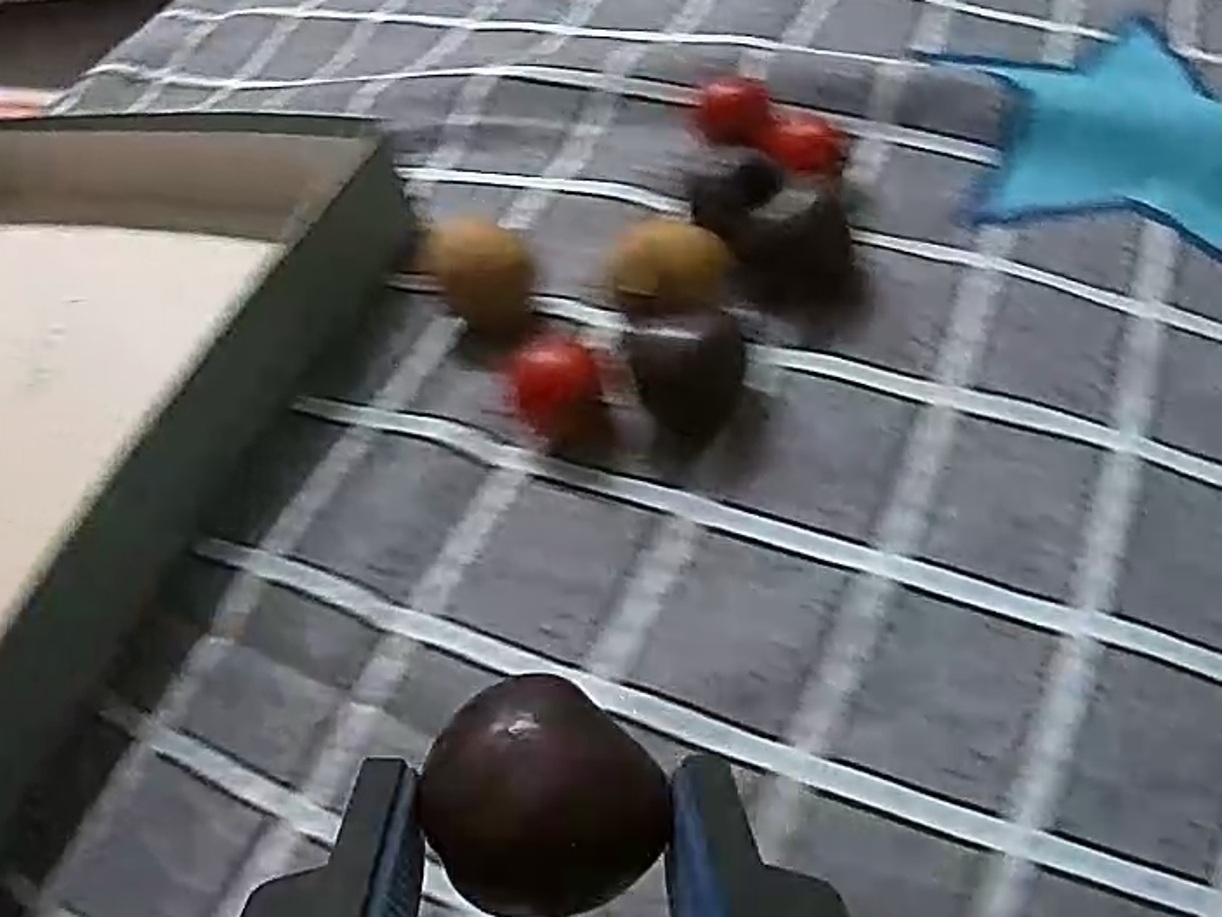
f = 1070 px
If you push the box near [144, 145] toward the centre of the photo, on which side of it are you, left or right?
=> left
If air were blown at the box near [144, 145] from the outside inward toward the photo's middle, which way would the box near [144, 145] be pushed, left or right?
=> right
